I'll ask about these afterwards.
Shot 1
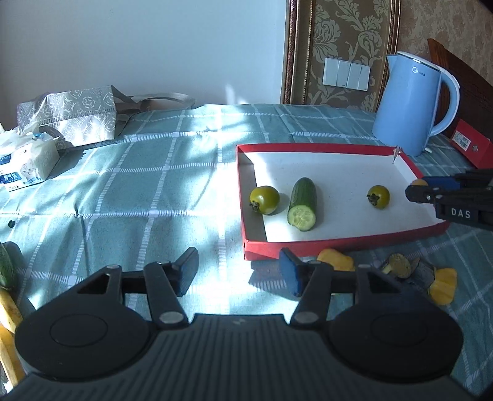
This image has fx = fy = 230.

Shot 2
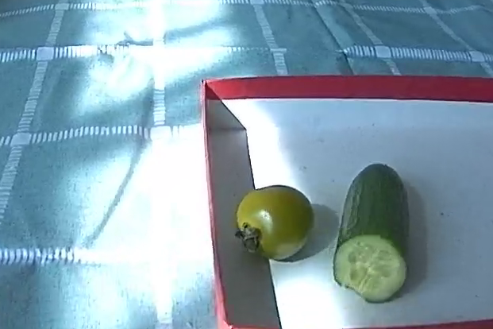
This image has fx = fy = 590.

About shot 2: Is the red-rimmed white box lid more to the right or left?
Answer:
Right.
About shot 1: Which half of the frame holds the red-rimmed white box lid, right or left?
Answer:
Right.
